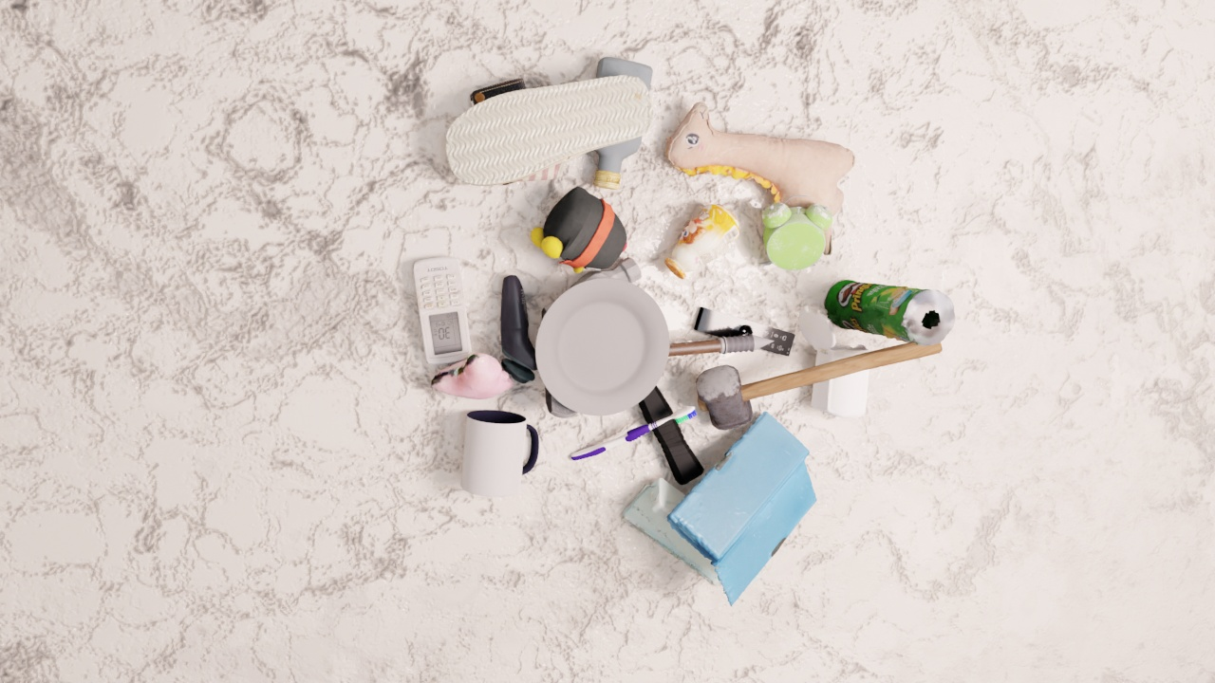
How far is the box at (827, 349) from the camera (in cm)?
124.0
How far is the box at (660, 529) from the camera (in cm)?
124.8
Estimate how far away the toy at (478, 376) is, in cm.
112.7
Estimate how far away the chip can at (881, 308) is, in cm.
117.1
